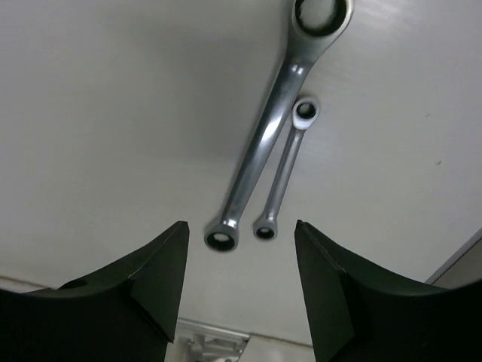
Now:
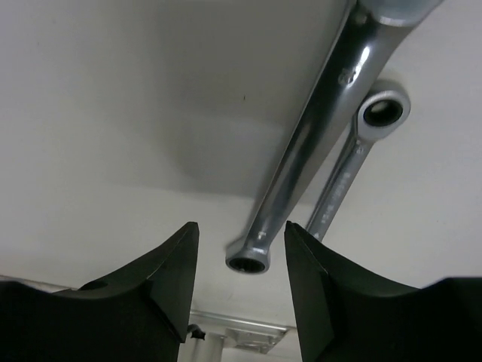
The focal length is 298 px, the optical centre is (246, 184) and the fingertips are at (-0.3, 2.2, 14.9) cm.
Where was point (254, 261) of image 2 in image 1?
[226, 237]
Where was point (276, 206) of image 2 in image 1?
[245, 180]
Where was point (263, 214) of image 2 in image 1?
[236, 188]
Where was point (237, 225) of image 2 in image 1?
[217, 202]
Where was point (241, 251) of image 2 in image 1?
[217, 226]
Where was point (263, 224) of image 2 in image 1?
[236, 197]
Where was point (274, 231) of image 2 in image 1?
[243, 204]
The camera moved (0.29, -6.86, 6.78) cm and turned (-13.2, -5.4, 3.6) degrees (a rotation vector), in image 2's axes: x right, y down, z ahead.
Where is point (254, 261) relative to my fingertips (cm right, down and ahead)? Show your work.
Match in image 1: (226, 237)
Lens distortion: small
Corrected for the turn = (226, 237) rotated by (13.2, 5.4, -3.6) degrees = (255, 168)
Shift in y = 168 - 261 = -93 px
Pixels from centre = 168 - 184 = -16 px
Depth = (focal length · move down - pixels from centre · move ahead) / shift = (298 · (-6.86) - (-16) · 6.78) / (-93) = (-2044.28 - (-108.48)) / (-93) = -1935.8 / (-93) = 20.8 cm
Right of the camera = (x - centre x) · depth / focal length = (254 - 246) · 20.8 / 298 = 0.6 cm
Down from the camera = (y - centre y) · depth / focal length = (261 - 184) · 20.8 / 298 = 5.4 cm
From the fingertips = (right, down, depth) - fingertips = (0.6, 5.4, 20.8) - (-0.3, 2.2, 14.9) = (0.9, 3.2, 5.9) cm
If I closed now, would that point be between the fingertips? no
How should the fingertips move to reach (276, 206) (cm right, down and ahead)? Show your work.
Match in image 1: (245, 180)
Lens distortion: small
Corrected for the turn = (245, 180) rotated by (13.2, 5.4, -3.6) degrees = (271, 109)
Shift in y = 109 - 206 = -97 px
Pixels from centre = 109 - 184 = -75 px
Depth = (focal length · move down - pixels from centre · move ahead) / shift = (298 · (-6.86) - (-75) · 6.78) / (-97) = (-2044.28 - (-508.5)) / (-97) = -1535.78 / (-97) = 15.8 cm
Right of the camera = (x - centre x) · depth / focal length = (276 - 246) · 15.8 / 298 = 1.6 cm
Down from the camera = (y - centre y) · depth / focal length = (206 - 184) · 15.8 / 298 = 1.2 cm
From the fingertips = (right, down, depth) - fingertips = (1.6, 1.2, 15.8) - (-0.3, 2.2, 14.9) = (1.9, -1.0, 0.9) cm
If I closed now, would that point be between the fingertips? maybe
